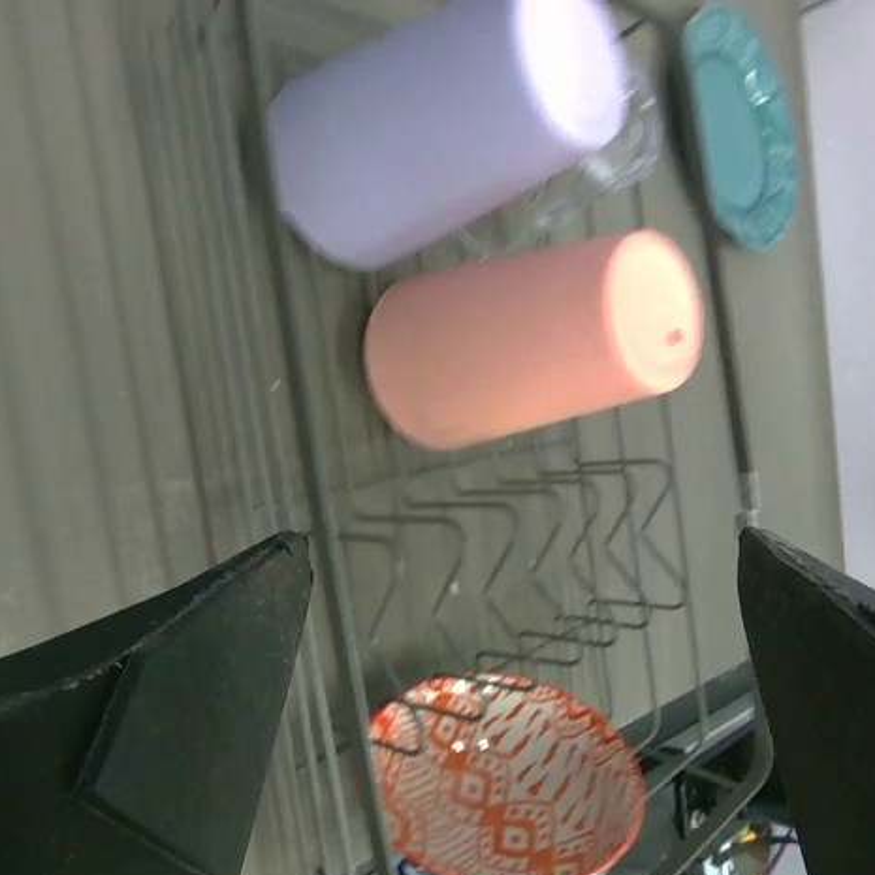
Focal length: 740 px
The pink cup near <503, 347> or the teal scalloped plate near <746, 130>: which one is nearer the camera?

It's the pink cup.

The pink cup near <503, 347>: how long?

Around 6.1in long.

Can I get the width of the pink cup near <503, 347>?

I'd estimate 2.8in.

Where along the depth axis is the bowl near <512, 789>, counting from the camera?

Around 13.2in.

